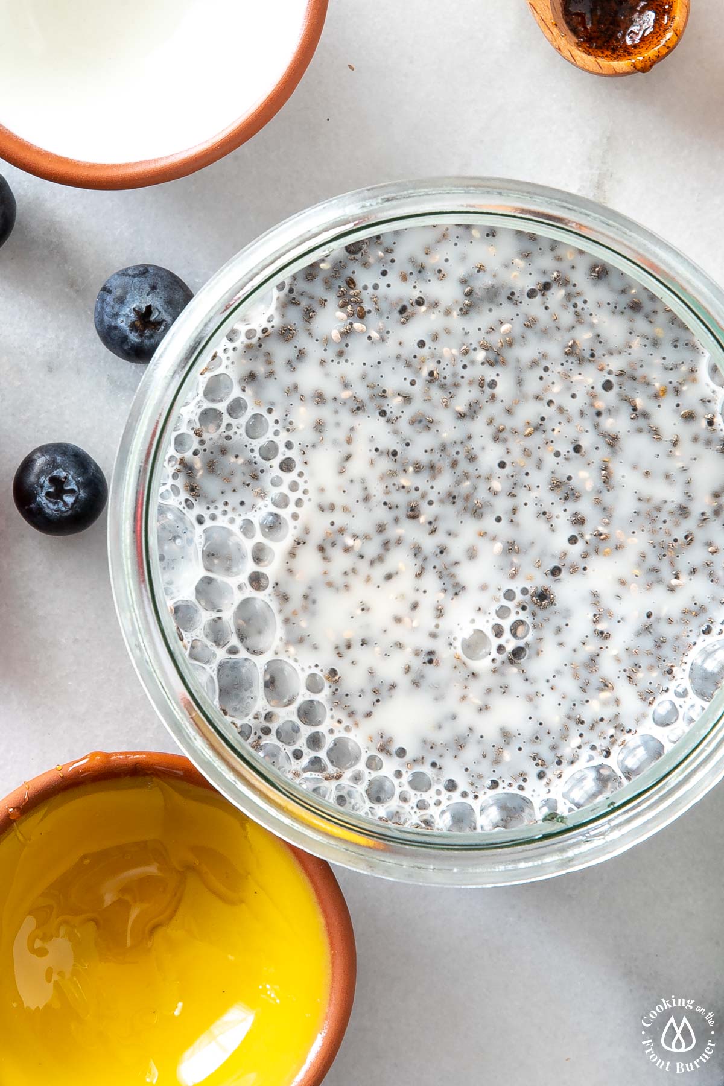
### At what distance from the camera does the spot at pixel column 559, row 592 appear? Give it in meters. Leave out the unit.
0.221

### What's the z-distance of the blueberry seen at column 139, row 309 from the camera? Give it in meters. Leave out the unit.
0.222

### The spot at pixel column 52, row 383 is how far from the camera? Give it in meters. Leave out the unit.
0.234

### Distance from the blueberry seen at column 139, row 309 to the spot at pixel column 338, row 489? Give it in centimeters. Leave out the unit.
4.1

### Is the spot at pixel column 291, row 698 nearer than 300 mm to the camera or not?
yep

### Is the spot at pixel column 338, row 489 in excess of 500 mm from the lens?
nope

